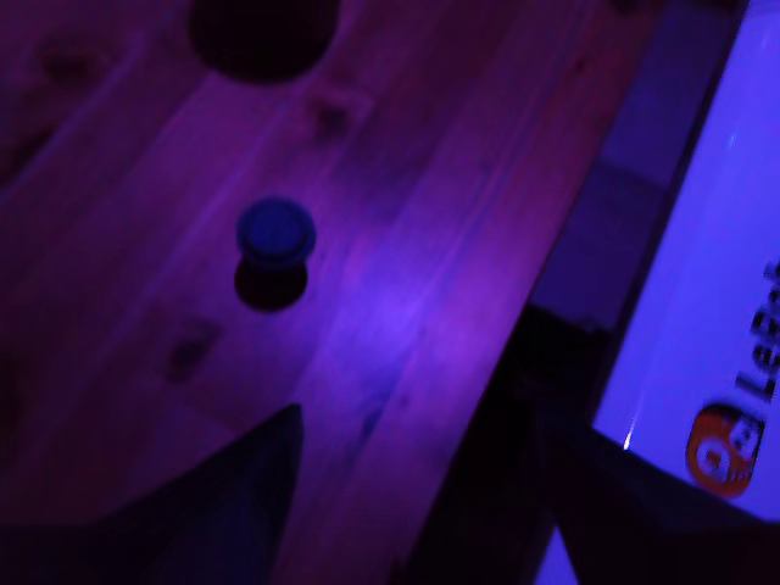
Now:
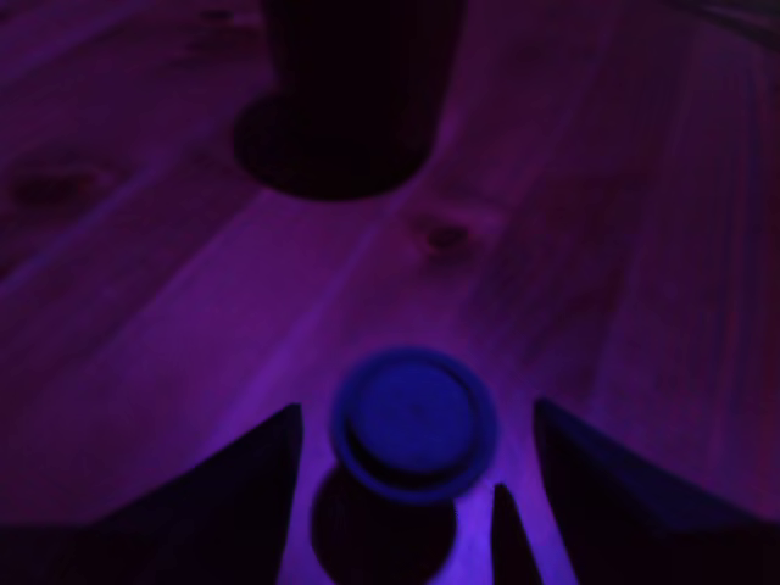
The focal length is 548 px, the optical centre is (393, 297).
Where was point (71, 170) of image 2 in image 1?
[78, 51]
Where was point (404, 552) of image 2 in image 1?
[282, 294]
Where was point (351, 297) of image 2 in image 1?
[265, 157]
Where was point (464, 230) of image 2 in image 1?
[343, 112]
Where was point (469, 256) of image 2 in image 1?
[343, 131]
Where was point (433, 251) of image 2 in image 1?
[320, 127]
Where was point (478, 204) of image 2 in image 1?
[356, 91]
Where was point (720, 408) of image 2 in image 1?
[464, 234]
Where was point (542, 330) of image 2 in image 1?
[377, 184]
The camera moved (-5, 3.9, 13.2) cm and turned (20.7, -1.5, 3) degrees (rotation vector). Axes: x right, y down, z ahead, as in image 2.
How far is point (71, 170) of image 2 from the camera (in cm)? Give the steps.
Match in image 1: (78, 51)
Lens distortion: small
With the camera's turn undone = (78, 51) rotated by (-20.7, 1.5, -3) degrees = (115, 280)
Parallax in y = 280 − 170 = 110 px
Pixels from centre = 280 − 297 = -17 px
Depth = (focal length × move down − pixels from centre × move ahead) / parallax = (548 × 3.9 − (-17) × 13.2) / 110 = (2137.2 − (-224.4)) / 110 = 2361.6 / 110 = 21.5 cm
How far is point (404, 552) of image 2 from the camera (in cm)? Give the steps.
Match in image 1: (282, 294)
Lens distortion: small
With the camera's turn undone = (282, 294) rotated by (-20.7, 1.5, -3) degrees = (295, 506)
Parallax in x = 295 − 404 = -109 px
Pixels from centre = 295 − 393 = -98 px
Depth = (focal length × move right − pixels from centre × move ahead) / parallax = (548 × (-5) − (-98) × 13.2) / (-109) = (-2740 − (-1293.6)) / (-109) = -1446.4 / (-109) = 13.3 cm
